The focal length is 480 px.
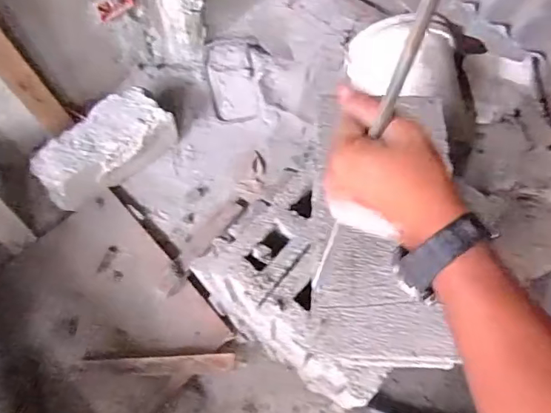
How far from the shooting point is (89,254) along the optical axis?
1.285m

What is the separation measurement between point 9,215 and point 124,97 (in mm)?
410

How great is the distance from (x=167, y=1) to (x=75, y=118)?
0.425 meters

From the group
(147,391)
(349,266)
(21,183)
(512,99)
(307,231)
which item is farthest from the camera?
(512,99)

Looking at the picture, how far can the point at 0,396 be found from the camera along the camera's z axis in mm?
1113

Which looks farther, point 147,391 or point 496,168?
point 496,168

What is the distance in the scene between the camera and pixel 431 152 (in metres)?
0.345

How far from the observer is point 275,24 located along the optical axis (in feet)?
5.409

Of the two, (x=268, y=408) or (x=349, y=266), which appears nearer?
(x=349, y=266)

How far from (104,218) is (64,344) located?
0.337 m

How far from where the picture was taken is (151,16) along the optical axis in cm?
139.7

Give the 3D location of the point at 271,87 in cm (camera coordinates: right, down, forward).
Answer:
(-1.3, -37.8, 153.4)

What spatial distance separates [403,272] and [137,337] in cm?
102.8

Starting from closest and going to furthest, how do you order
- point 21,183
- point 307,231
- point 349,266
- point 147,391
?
point 349,266 → point 307,231 → point 147,391 → point 21,183

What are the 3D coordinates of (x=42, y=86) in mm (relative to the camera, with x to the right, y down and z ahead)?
(-588, -302, 1218)

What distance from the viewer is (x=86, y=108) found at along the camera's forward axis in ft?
4.621

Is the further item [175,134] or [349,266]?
[175,134]

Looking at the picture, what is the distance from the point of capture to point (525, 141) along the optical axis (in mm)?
1447

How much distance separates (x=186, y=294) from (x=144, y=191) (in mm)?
331

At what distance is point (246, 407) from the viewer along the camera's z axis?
3.999 ft

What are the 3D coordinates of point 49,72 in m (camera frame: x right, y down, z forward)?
(-0.613, -0.362, 1.308)

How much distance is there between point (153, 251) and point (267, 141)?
476 mm

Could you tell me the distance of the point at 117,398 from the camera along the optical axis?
1.184m
